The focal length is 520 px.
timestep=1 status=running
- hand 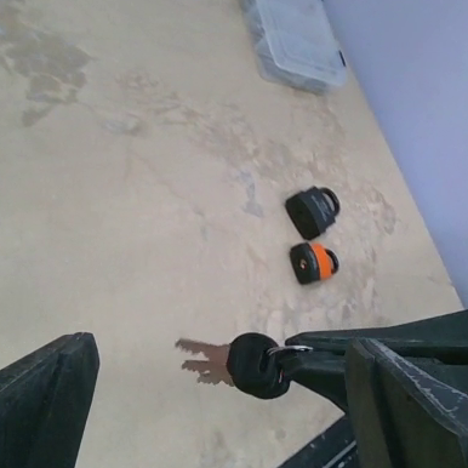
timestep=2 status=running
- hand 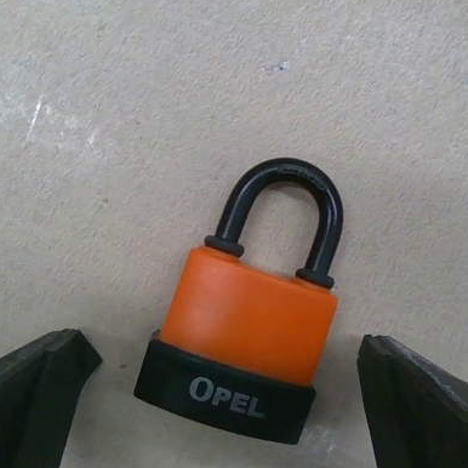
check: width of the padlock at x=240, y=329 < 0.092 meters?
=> yes
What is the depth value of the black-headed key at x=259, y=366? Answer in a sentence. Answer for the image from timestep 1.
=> The camera sees the black-headed key at x=259, y=366 at a depth of 0.221 meters.
